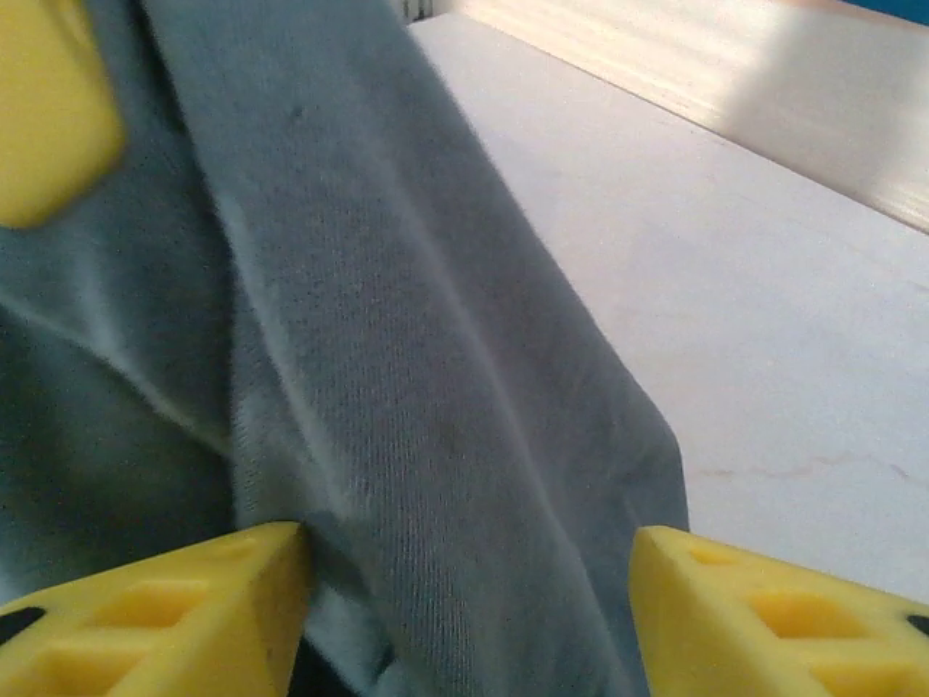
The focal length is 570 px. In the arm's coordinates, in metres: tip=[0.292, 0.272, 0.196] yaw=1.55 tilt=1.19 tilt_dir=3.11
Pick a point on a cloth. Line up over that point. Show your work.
Cloth: pixel (305, 315)
Spot straight below the gripper: (469, 552)
Error right in the image ≈ -0.021 m
Error up in the image ≈ 0.011 m
Image right, in the arm's axes = (cos(yaw), sin(yaw)) = (cos(1.55), sin(1.55)) = (0.021, 1.000)
Image up, in the arm's axes = (-sin(yaw), cos(yaw)) = (-1.000, 0.021)
Move = error right × image right + error up × image up = -0.021 × (0.021, 1.000) + 0.011 × (-1.000, 0.021) = (-0.011, -0.021) m
Target = tip + move = (0.292, 0.272) + (-0.011, -0.021) = (0.281, 0.251) m
Length of the move = √((-0.011)² + (-0.021)²) = 0.024 m
Already lined up (within 0.02 m)? 0.024 ≥ 0.02, so no
